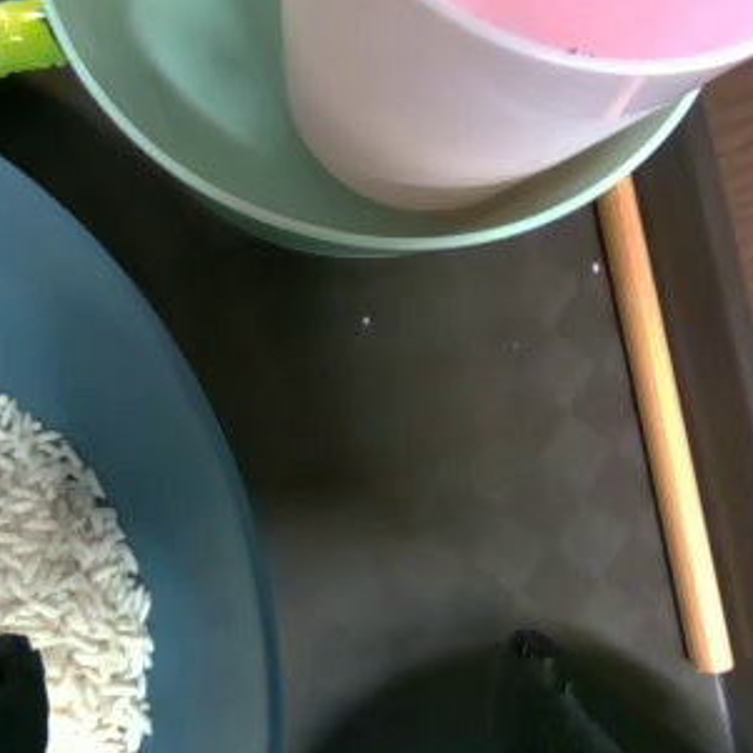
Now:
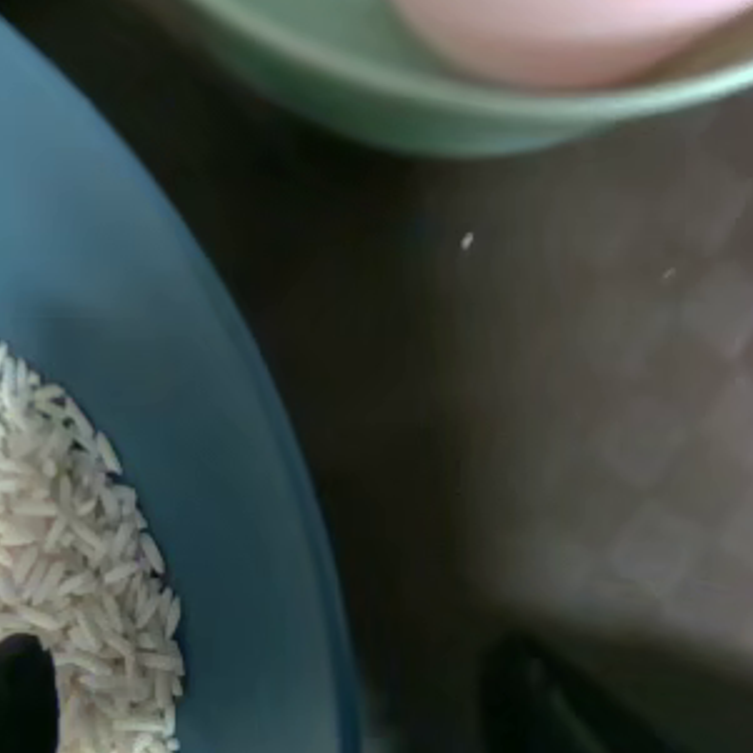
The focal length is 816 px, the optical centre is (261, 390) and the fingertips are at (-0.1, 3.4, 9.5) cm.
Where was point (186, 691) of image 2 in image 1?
[153, 664]
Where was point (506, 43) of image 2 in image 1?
[386, 183]
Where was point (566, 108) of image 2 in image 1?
[416, 243]
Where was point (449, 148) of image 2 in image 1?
[350, 255]
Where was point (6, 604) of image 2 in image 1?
[18, 597]
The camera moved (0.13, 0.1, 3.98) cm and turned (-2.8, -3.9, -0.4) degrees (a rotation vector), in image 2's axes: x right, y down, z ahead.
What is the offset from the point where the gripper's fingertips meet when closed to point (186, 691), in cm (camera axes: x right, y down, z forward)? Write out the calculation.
In image 1: (153, 664)
Lens distortion: small
Without the rotation = (153, 664) rotated by (2.8, 3.9, 0.4) degrees = (209, 618)
Shift in y = 618 - 691 = -73 px
Pixels from centre = 618 - 390 = 228 px
Depth = (focal length * move down - pixels from centre * move ahead) / shift = (816 * 0.1 - 228 * 3.98) / (-73) = (81.6 - 907.44) / (-73) = -825.84 / (-73) = 11.3 cm
Right of the camera = (x - centre x) * depth / focal length = (186 - 261) * 11.3 / 816 = -1.0 cm
Down from the camera = (y - centre y) * depth / focal length = (691 - 390) * 11.3 / 816 = 4.2 cm
Offset = (right, down, depth) - fingertips = (-1.0, 4.2, 11.3) - (-0.1, 3.4, 9.5) = (-0.9, 0.8, 1.8) cm
If I closed now, would that point be between the fingertips? maybe
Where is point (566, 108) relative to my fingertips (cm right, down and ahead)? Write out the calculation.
In image 1: (416, 243)
Lens distortion: small
Without the rotation = (416, 243) rotated by (2.8, 3.9, 0.4) degrees = (477, 200)
Shift in y = 200 - 108 = 92 px
Pixels from centre = 200 - 390 = -190 px
Depth = (focal length * move down - pixels from centre * move ahead) / shift = (816 * 0.1 - (-190) * 3.98) / 92 = (81.6 - (-756.2)) / 92 = 837.8 / 92 = 9.1 cm
Right of the camera = (x - centre x) * depth / focal length = (566 - 261) * 9.1 / 816 = 3.4 cm
Down from the camera = (y - centre y) * depth / focal length = (108 - 390) * 9.1 / 816 = -3.1 cm
Offset = (right, down, depth) - fingertips = (3.4, -3.1, 9.1) - (-0.1, 3.4, 9.5) = (3.5, -6.5, -0.4) cm
If I closed now, would that point be between the fingertips? no
